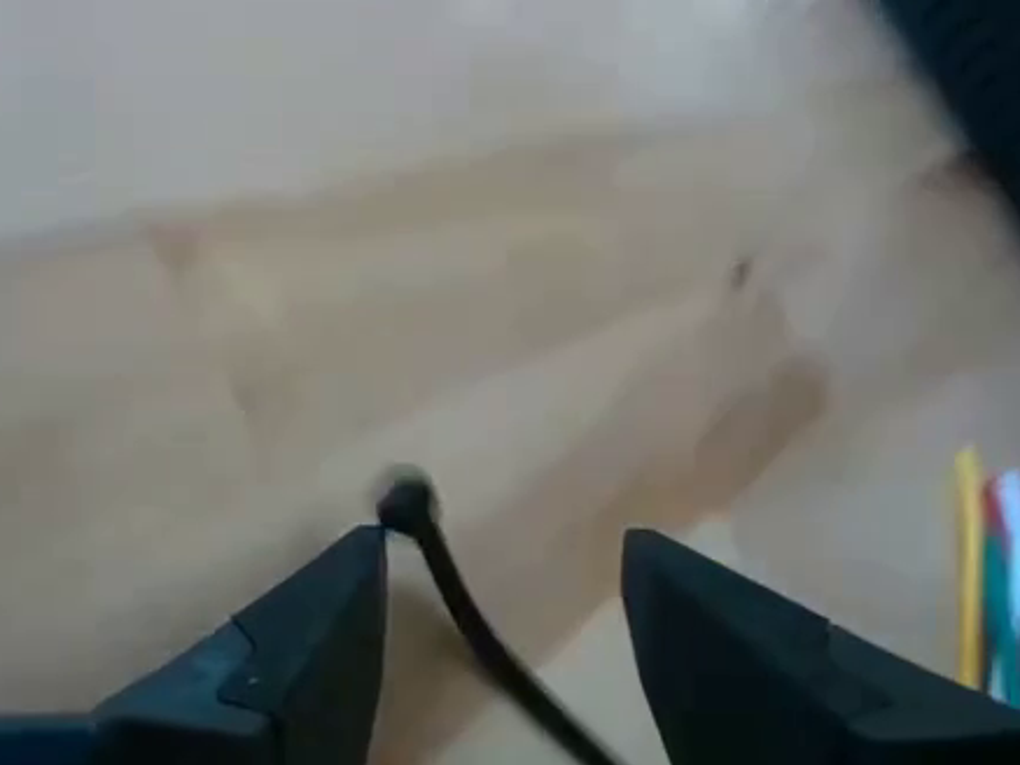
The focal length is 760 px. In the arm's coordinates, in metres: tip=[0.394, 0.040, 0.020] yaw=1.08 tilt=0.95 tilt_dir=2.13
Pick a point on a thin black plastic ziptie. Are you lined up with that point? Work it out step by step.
Thin black plastic ziptie: at (409, 502)
Going straight down, the gripper lands at: (435, 582)
Gap right in the image ≈ -0.005 m
Gap up in the image ≈ 0.012 m
Image right, in the arm's axes = (cos(yaw), sin(yaw)) = (cos(1.08), sin(1.08)) = (0.471, 0.882)
Image up, in the arm's axes = (-sin(yaw), cos(yaw)) = (-0.882, 0.471)
Move = gap right · image right + gap up · image up = -0.005 · (0.471, 0.882) + 0.012 · (-0.882, 0.471) = (-0.013, 0.001) m
New position = tip + move = (0.394, 0.040) + (-0.013, 0.001) = (0.381, 0.041) m
Distance to move = √((-0.013)² + 0.001²) = 0.013 m
Lined up (within 0.02 m)? 0.013 < 0.02, so yes
